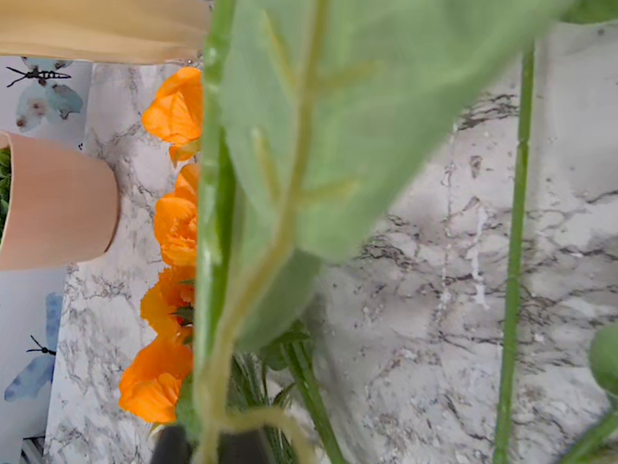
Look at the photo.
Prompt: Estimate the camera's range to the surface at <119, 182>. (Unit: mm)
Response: 563 mm

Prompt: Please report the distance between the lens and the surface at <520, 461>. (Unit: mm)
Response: 274 mm

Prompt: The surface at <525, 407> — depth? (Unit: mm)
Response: 273 mm

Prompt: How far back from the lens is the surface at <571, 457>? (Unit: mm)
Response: 257 mm

